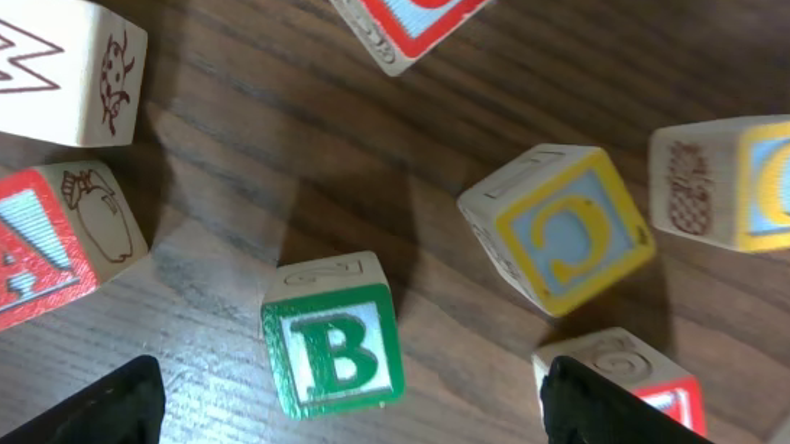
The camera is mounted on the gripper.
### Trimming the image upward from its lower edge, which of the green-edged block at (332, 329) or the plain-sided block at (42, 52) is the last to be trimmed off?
the plain-sided block

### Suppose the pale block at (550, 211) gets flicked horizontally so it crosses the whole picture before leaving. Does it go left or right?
left

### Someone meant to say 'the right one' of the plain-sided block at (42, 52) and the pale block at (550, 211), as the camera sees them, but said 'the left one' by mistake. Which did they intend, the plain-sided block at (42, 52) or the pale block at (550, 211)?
the pale block

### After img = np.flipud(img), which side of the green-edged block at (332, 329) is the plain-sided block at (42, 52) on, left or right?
left

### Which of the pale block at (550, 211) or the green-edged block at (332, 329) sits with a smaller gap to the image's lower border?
the green-edged block

